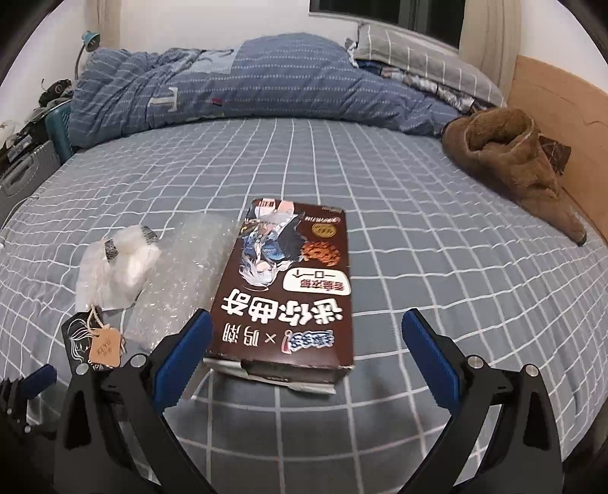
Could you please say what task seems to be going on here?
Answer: Possibly picking up items from a bed.
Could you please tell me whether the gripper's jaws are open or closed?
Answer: The gripper's jaws are open, with nothing held between them.
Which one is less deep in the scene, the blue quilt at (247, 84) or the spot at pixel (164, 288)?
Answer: The spot at pixel (164, 288).
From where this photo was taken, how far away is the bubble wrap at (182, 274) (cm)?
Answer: 16.8 cm.
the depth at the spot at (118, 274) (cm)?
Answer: 16.7 cm.
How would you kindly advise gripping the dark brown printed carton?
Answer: Please grip it gently by its opposite sides so the cardboard isn't crushed.
